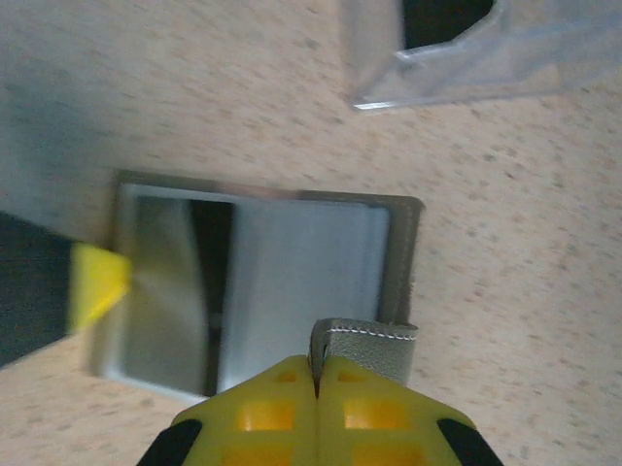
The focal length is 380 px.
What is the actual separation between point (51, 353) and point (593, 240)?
26.7cm

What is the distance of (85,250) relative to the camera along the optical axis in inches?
5.69

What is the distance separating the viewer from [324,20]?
17.7 cm

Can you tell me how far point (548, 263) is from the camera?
0.17 metres

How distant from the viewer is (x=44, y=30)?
194 mm

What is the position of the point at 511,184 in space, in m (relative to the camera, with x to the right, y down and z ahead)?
(0.089, -0.023, 0.169)

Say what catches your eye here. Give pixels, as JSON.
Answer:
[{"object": "stitched grey cover", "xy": [369, 342]}]

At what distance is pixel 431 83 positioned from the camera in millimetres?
172

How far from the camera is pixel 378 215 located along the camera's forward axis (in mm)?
173

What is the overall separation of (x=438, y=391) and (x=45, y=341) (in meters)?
0.16

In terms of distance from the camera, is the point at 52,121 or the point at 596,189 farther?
the point at 52,121

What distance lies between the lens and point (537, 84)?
16.7 cm

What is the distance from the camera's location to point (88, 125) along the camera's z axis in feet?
0.63

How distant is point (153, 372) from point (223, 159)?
110mm

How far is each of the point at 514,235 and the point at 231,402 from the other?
148 millimetres

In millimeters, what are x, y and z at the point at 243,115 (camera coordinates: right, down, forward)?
(-33, -59, 182)

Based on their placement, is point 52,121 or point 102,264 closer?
point 102,264
